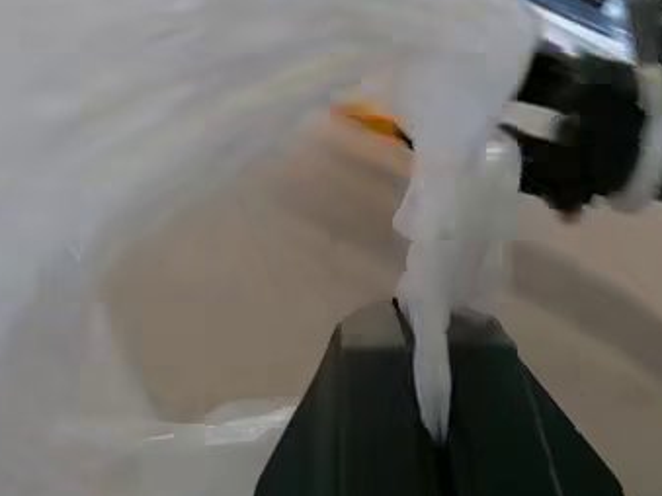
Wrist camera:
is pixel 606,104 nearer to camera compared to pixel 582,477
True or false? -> false
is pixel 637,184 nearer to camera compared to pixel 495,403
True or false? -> false
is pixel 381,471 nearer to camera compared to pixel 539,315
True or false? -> true
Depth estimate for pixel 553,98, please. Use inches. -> approximately 13.3 inches
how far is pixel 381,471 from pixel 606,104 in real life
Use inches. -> approximately 11.7 inches
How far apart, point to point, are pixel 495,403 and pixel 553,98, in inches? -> approximately 11.5 inches
